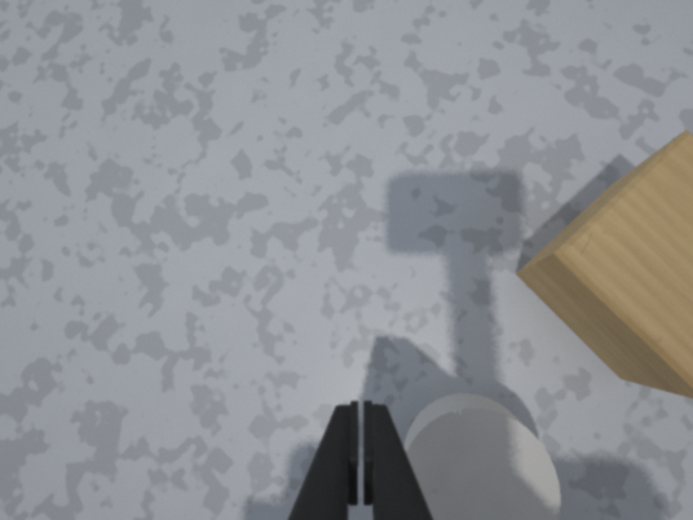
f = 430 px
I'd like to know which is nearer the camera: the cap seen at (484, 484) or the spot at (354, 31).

The cap seen at (484, 484) sits closer.

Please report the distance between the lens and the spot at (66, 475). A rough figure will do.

17 centimeters or so.

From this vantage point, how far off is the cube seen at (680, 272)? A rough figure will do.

About 10 centimeters.

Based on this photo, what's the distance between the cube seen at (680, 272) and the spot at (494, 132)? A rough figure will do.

That's roughly 8 centimeters.

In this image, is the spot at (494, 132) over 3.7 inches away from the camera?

yep

